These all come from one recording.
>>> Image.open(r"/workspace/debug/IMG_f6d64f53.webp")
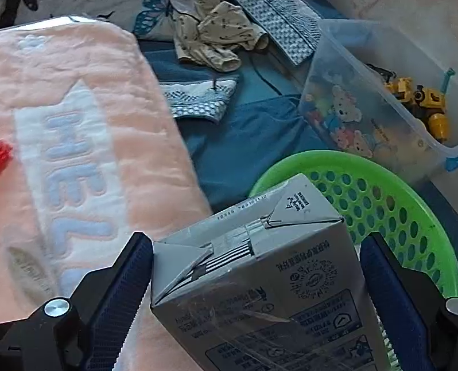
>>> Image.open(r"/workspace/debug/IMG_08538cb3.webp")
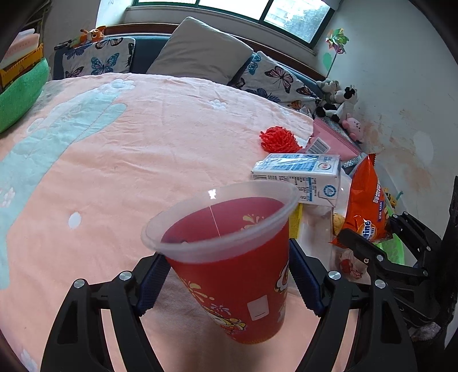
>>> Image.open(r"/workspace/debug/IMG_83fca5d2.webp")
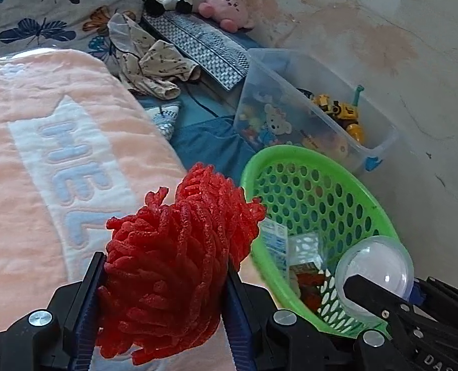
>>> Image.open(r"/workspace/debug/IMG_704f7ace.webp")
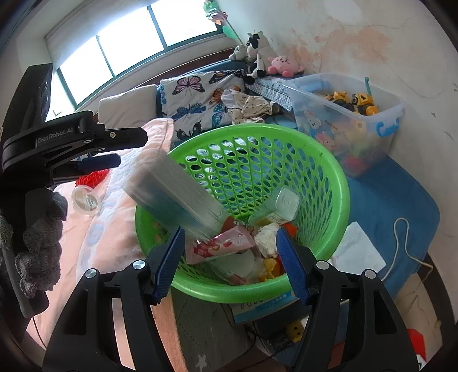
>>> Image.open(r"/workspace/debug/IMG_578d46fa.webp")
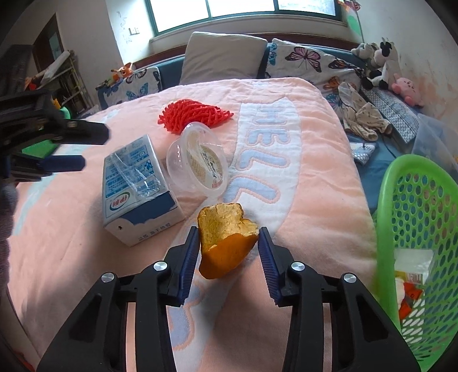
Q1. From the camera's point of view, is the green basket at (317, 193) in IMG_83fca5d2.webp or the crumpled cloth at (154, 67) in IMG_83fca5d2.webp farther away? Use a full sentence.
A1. Between the crumpled cloth at (154, 67) in IMG_83fca5d2.webp and the green basket at (317, 193) in IMG_83fca5d2.webp, the greater distance from the camera belongs to the crumpled cloth.

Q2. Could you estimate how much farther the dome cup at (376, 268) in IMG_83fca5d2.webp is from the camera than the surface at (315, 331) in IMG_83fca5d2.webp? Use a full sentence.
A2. How much farther the dome cup at (376, 268) in IMG_83fca5d2.webp is than the surface at (315, 331) in IMG_83fca5d2.webp from the camera: 0.140 meters.

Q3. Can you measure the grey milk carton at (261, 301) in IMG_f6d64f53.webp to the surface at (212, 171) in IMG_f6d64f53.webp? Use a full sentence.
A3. A string stretched from the grey milk carton at (261, 301) in IMG_f6d64f53.webp to the surface at (212, 171) in IMG_f6d64f53.webp would measure 0.631 meters.

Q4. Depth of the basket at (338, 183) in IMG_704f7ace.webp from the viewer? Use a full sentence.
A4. From the look of it, the basket at (338, 183) in IMG_704f7ace.webp is 0.180 meters from the camera.

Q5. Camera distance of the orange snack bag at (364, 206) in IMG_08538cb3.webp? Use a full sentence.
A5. Seen from the camera, the orange snack bag at (364, 206) in IMG_08538cb3.webp lies at a depth of 0.136 meters.

